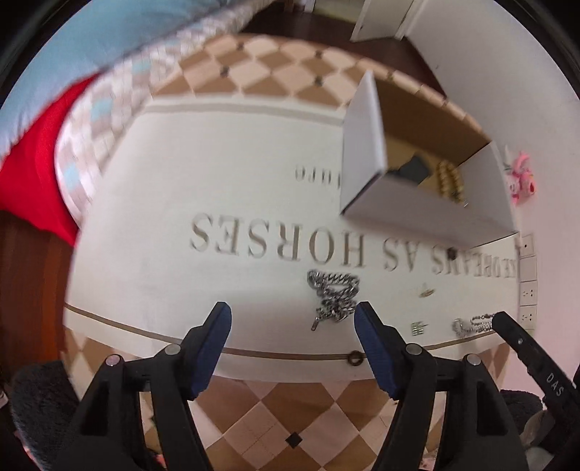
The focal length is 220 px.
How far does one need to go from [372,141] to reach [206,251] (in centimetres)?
14.3

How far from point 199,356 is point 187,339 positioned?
1.2 centimetres

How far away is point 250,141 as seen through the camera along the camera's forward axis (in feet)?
0.621

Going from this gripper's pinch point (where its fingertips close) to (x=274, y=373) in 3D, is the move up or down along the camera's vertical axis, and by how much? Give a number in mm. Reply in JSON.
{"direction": "down", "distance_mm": 62}

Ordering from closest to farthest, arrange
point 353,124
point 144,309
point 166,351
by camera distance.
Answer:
point 166,351
point 144,309
point 353,124

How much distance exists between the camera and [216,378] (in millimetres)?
141

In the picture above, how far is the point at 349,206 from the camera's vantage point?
6.68 inches

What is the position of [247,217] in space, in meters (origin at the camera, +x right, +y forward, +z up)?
(-0.035, 0.173, 0.022)

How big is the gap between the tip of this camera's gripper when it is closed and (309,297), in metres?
0.038

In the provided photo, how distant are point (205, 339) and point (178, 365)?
17mm

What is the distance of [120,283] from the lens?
0.145 meters

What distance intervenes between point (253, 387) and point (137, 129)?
0.278m

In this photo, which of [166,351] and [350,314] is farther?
[350,314]

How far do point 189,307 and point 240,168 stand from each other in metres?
0.122

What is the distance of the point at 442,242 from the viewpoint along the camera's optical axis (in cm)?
19.5

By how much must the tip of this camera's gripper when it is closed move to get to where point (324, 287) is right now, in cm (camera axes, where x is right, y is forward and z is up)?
(2.6, 3.8, 0.3)

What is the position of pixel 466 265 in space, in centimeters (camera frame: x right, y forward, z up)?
(20.0, 19.5, -2.2)

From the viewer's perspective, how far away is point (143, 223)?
0.521 ft

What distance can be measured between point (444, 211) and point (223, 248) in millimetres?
171

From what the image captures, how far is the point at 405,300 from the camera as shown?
0.176 meters

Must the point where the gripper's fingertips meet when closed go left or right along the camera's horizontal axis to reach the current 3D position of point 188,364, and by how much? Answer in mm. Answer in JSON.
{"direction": "left", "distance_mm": 37}

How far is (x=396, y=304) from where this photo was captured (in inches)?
6.84

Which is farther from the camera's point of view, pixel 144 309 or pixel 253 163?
pixel 253 163

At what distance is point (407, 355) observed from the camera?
0.225 ft

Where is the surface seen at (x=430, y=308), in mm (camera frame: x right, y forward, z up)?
(134, 178, -59)

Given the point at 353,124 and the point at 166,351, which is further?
the point at 353,124

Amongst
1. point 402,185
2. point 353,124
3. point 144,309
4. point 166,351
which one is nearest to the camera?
point 166,351
